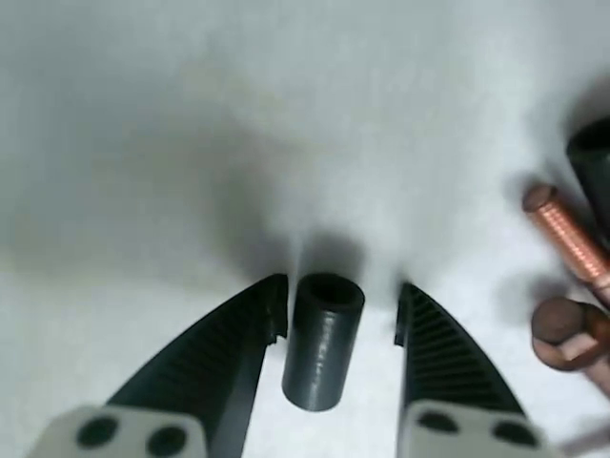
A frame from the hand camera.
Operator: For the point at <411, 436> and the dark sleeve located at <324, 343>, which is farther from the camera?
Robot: The dark sleeve located at <324, 343>.
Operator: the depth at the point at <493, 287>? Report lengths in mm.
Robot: Looks like 127 millimetres.
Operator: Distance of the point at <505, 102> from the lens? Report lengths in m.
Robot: The camera is 0.106 metres from the point at <505, 102>.
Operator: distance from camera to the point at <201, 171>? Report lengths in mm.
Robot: Roughly 115 millimetres.
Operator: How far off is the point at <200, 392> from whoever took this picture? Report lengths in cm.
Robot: Roughly 8.7 centimetres.
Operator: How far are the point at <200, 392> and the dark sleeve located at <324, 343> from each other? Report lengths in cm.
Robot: approx 4.3 centimetres
